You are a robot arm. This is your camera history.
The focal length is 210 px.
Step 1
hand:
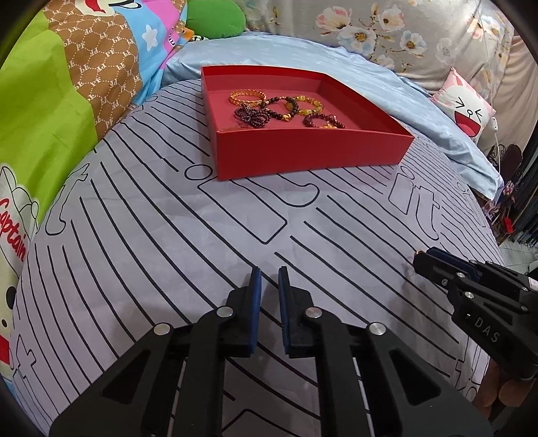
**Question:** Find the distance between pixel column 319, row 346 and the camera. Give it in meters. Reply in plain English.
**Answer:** That's 0.060 m.

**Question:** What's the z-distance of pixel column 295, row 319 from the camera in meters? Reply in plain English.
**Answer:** That's 0.074 m.

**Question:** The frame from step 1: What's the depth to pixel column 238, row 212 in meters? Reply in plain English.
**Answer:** 0.157 m, roughly.

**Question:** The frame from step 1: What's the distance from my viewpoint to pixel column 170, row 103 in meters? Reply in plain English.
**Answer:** It's about 0.260 m away.

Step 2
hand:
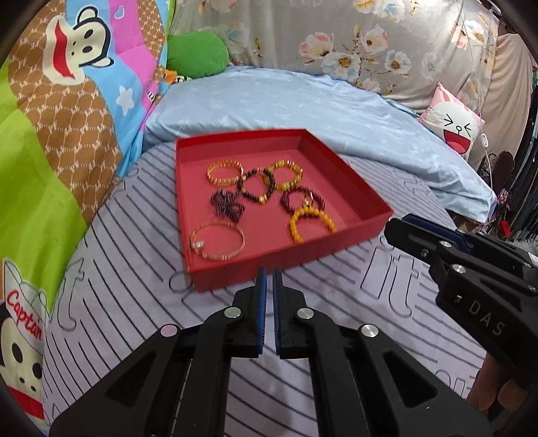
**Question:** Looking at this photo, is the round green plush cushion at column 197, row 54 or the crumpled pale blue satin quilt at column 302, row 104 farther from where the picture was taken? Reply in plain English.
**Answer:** The round green plush cushion, I'd say.

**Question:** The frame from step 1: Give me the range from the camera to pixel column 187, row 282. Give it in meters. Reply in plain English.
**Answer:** It's 0.121 m away.

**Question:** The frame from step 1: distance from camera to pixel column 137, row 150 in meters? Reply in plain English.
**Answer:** Somewhere near 0.185 m.

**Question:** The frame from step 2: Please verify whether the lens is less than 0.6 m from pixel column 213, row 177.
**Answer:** Yep

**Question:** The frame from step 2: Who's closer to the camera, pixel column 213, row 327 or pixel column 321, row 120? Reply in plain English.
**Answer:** Pixel column 213, row 327 is closer to the camera.

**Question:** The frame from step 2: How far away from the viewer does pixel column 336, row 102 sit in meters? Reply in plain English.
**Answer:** It's 0.640 m away.

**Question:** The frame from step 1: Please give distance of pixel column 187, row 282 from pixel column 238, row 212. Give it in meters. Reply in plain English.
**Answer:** I get 0.065 m.

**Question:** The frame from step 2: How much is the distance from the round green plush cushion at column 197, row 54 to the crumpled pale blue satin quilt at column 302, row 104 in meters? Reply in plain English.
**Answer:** Around 0.596 m, point to point.

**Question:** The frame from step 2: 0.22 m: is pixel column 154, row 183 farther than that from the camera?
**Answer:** Yep

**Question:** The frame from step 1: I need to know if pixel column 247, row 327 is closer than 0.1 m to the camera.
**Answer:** Yep

